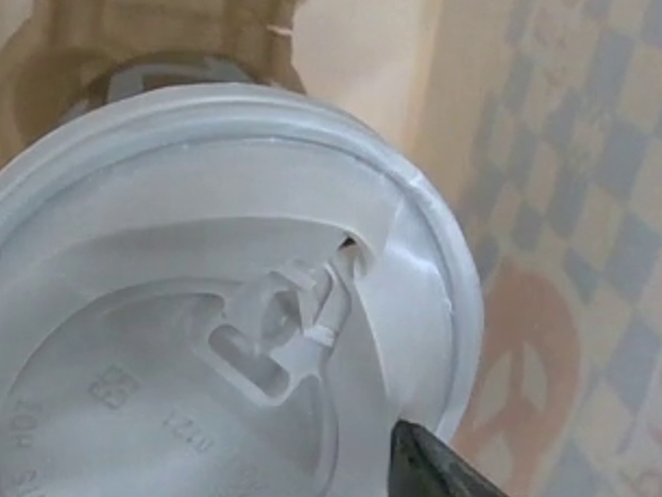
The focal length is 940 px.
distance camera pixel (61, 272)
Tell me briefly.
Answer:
The depth at pixel (61, 272) is 0.123 m.
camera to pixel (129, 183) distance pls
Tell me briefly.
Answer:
Pixel (129, 183) is at a depth of 0.126 m.
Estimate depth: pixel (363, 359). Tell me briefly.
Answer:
Measured from the camera, pixel (363, 359) is 0.139 m away.
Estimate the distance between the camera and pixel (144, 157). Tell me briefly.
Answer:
The depth of pixel (144, 157) is 0.127 m.
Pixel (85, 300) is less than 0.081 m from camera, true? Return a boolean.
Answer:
false
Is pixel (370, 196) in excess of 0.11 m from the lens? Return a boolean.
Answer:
true
